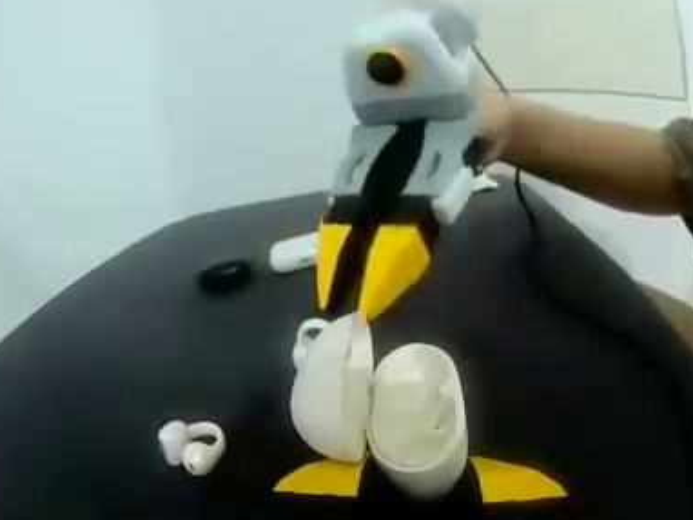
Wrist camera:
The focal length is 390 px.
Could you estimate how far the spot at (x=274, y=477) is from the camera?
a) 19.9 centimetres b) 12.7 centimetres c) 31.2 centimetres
b

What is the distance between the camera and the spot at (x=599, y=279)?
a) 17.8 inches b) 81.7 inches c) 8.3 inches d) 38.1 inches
c

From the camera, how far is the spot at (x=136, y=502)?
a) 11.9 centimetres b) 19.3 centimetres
a

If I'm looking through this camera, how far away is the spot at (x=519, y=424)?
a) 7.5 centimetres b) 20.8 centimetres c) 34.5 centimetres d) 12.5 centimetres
d

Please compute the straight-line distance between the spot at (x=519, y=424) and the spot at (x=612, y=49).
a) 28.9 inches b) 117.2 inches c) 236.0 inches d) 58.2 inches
a

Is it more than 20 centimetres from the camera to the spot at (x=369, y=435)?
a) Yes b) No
b

